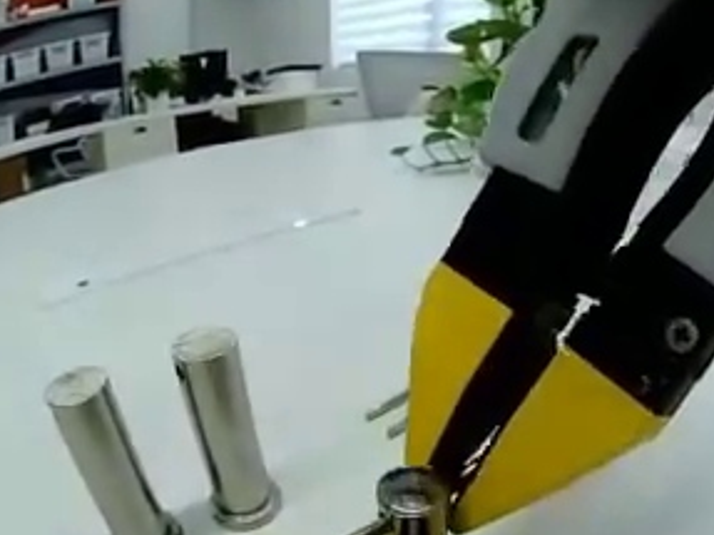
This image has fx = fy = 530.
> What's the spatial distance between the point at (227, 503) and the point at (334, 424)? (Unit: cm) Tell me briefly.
Around 6.3 centimetres.
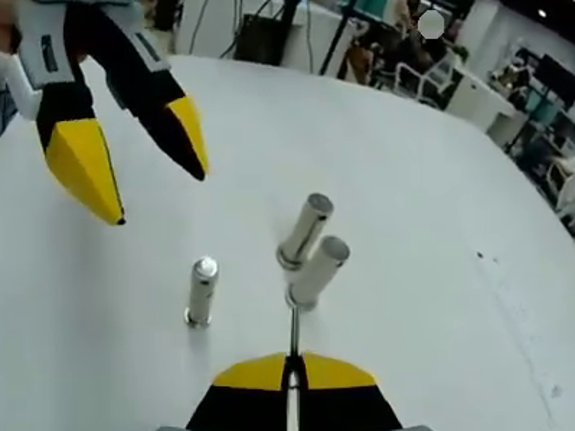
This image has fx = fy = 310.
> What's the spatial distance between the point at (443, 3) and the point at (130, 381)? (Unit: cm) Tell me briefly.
Around 652.2 centimetres.
